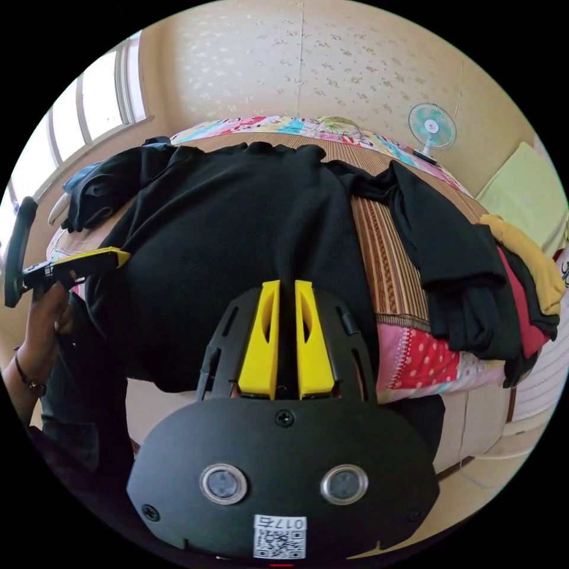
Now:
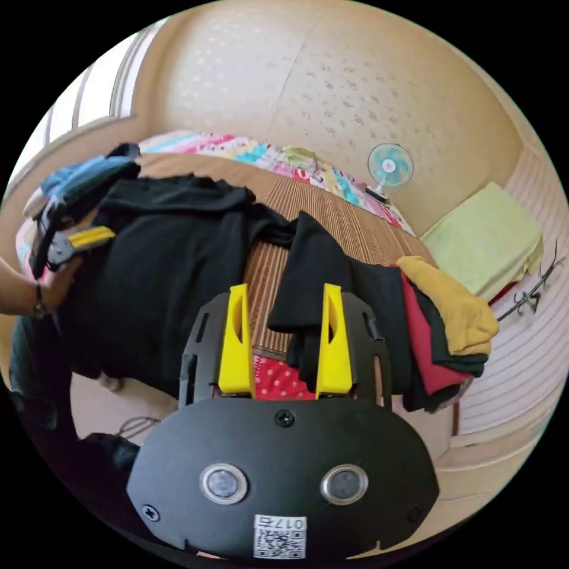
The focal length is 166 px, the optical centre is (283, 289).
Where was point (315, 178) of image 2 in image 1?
[364, 142]
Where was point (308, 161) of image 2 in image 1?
[350, 128]
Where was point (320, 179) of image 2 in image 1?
[369, 144]
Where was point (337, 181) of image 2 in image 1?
[385, 145]
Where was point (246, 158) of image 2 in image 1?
[288, 130]
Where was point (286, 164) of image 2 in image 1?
[329, 133]
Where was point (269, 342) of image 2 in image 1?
[413, 309]
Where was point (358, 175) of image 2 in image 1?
[401, 139]
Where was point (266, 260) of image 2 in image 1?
[371, 215]
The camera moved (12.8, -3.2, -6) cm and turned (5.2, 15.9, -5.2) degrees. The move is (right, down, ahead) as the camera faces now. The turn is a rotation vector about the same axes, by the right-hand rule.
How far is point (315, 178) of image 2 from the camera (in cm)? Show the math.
Same point in image 1: (364, 142)
Lens distortion: too large to triangulate
Estimated depth ≈ 91.4 cm
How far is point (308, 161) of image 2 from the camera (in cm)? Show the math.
Same point in image 1: (350, 128)
Lens distortion: too large to triangulate
Estimated depth ≈ 103.0 cm
